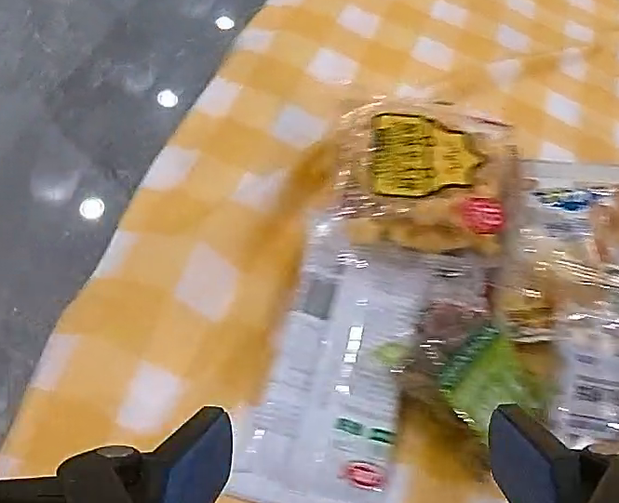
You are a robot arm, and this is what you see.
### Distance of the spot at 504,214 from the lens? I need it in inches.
11.8

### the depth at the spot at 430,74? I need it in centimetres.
44.7

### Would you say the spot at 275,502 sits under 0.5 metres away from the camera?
Yes.

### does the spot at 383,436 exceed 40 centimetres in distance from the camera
No.

